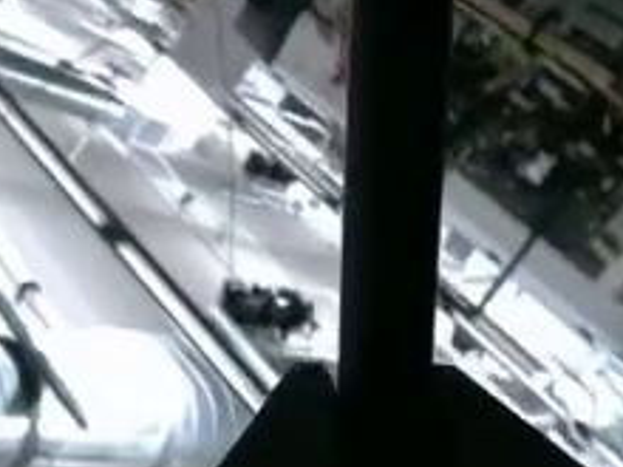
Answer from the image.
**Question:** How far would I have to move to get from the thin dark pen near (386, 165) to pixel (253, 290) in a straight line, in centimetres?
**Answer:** 425.0 centimetres.

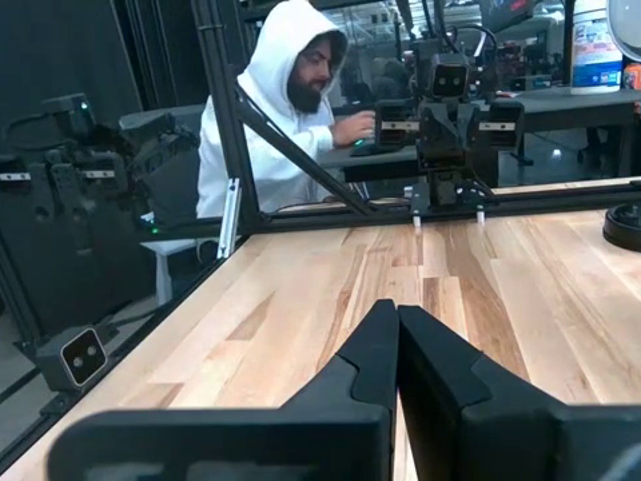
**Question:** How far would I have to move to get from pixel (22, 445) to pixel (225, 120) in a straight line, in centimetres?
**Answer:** 52.6 centimetres.

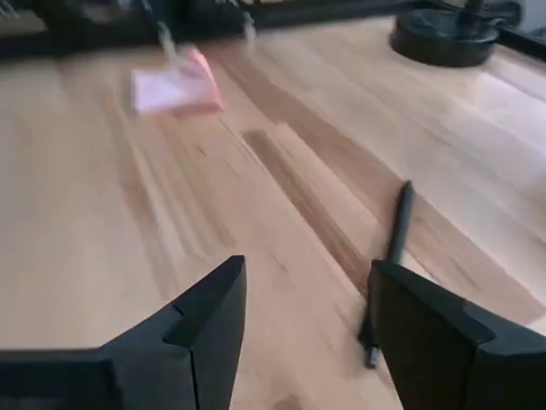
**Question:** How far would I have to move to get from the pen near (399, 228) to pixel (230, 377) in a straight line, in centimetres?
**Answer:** 17.3 centimetres.

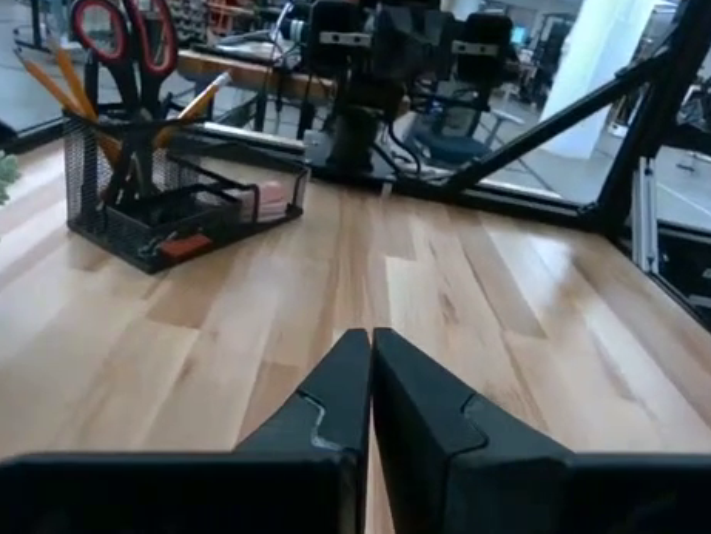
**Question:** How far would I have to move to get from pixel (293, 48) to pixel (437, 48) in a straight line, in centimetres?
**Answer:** 122.9 centimetres.

